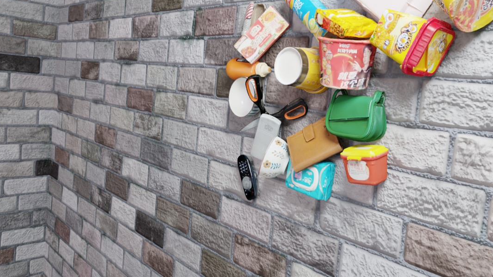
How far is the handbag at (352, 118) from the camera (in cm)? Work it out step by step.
Opposite edges: (325, 116), (385, 116)
Physical span ≈ 13.7 cm
Apparent span = 385 - 325 = 60 px
Focal length ≈ 420 px
Distance = focal length · physical span / apparent span = 420 · 13.7 / 60 = 95.9 cm
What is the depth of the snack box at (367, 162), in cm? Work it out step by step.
Opposite edges: (340, 156), (387, 156)
Physical span ≈ 10.4 cm
Apparent span = 387 - 340 = 47 px
Distance = focal length · physical span / apparent span = 420 · 10.4 / 47 = 92.9 cm
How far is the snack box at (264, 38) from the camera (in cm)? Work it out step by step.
Opposite edges: (280, 14), (242, 56)
Physical span ≈ 15.6 cm
Apparent span = √((280 - 242)² + (56 - 14)²) = 57 px
Distance = focal length · physical span / apparent span = 420 · 15.6 / 57 = 114.9 cm
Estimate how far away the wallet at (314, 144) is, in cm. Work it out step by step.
Opposite edges: (290, 159), (337, 137)
Physical span ≈ 12.7 cm
Apparent span = √((337 - 290)² + (159 - 137)²) = 52 px
Distance = focal length · physical span / apparent span = 420 · 12.7 / 52 = 102.6 cm
